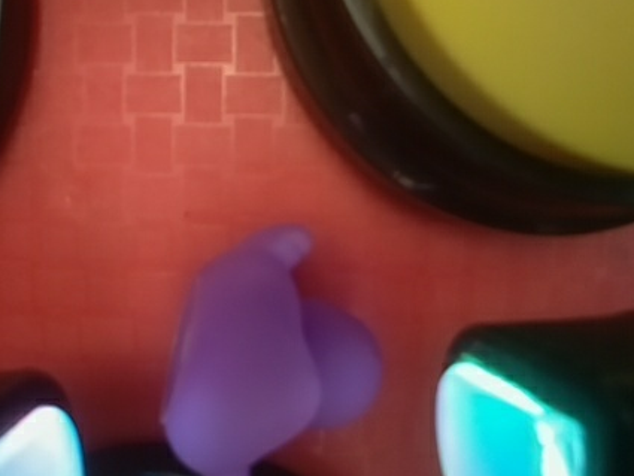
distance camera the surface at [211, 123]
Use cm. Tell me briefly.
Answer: About 7.9 cm from the camera.
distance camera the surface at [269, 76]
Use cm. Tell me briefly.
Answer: About 7.9 cm from the camera.
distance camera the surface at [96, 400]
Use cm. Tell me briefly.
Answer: About 8.2 cm from the camera.
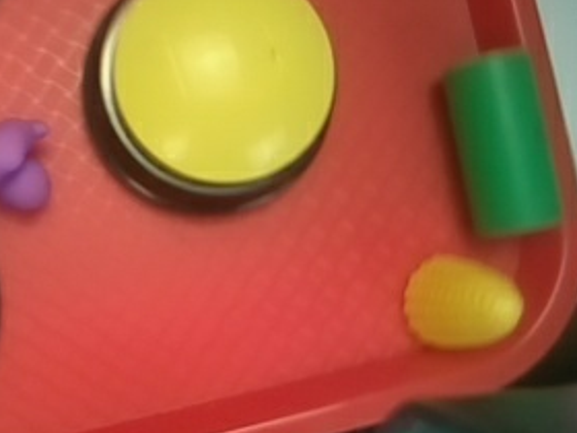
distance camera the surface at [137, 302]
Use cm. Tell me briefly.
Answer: About 23.5 cm from the camera.
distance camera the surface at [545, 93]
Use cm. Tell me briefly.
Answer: About 27.0 cm from the camera.
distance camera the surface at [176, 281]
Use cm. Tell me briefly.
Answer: About 24.0 cm from the camera.
